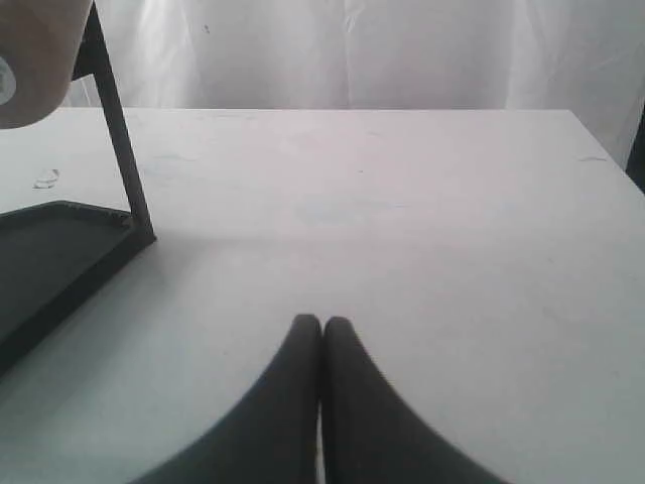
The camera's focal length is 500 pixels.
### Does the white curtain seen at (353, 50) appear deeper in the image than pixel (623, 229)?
Yes.

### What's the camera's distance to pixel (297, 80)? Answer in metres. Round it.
Approximately 0.78 metres.

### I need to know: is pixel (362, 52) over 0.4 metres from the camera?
Yes.

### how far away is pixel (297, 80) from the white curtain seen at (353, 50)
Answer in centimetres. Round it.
Approximately 10 centimetres.

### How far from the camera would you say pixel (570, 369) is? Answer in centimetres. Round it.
Approximately 31 centimetres.

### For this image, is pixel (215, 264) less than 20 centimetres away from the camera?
No.

